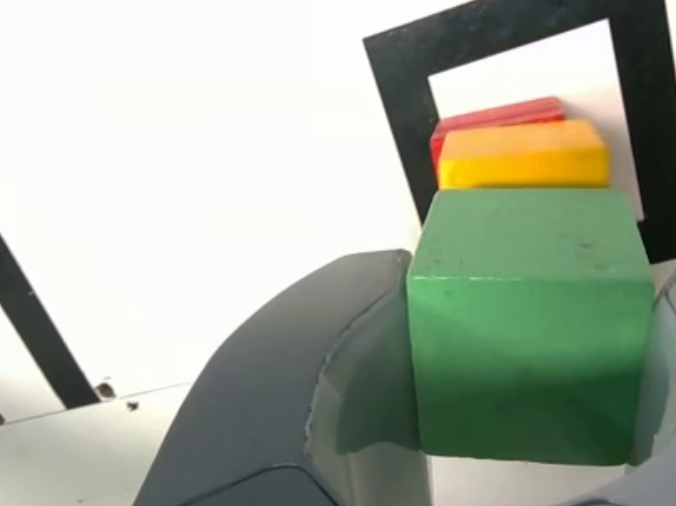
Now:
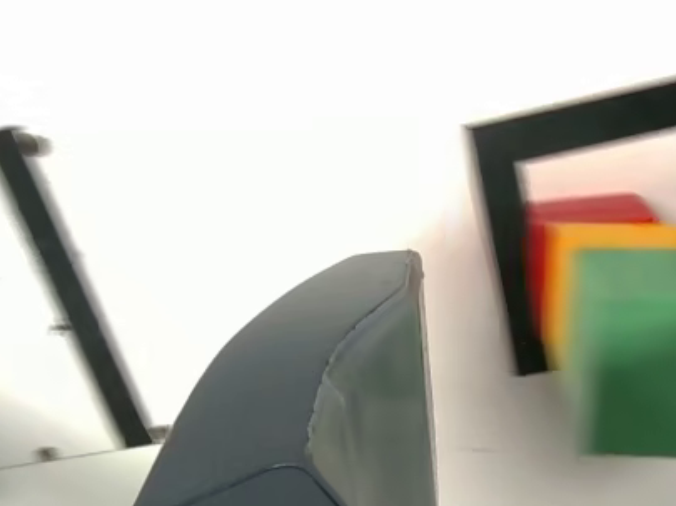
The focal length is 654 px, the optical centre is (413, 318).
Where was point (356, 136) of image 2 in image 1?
[252, 61]
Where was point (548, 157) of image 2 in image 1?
[462, 68]
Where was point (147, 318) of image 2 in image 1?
[70, 273]
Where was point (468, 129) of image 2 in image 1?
[370, 43]
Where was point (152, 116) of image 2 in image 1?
[39, 56]
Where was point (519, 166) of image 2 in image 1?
[434, 80]
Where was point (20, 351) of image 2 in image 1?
out of view
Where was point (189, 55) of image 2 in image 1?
out of view
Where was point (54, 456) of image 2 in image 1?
[2, 421]
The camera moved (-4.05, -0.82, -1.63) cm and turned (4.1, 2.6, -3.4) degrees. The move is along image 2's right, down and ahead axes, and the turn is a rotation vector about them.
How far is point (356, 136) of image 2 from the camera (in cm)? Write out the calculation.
In image 1: (252, 61)
Lens distortion: small
Corrected for the turn = (252, 61) rotated by (-4.1, -2.6, 3.4) degrees = (239, 101)
Disparity in x = 239 - 356 = -117 px
Pixels from centre = 239 - 413 = -174 px
Depth = (focal length * move right - pixels from centre * move ahead) / disparity = (654 * (-4.05) - (-174) * (-1.63)) / (-117) = (-2648.7 - 283.62) / (-117) = -2932.32 / (-117) = 25.1 cm
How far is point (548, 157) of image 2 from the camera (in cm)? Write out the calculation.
In image 1: (462, 68)
Lens distortion: small
Corrected for the turn = (462, 68) rotated by (-4.1, -2.6, 3.4) degrees = (444, 123)
Disparity in x = 444 - 548 = -104 px
Pixels from centre = 444 - 413 = 31 px
Depth = (focal length * move right - pixels from centre * move ahead) / disparity = (654 * (-4.05) - 31 * (-1.63)) / (-104) = (-2648.7 - (-50.53)) / (-104) = -2598.17 / (-104) = 25.0 cm
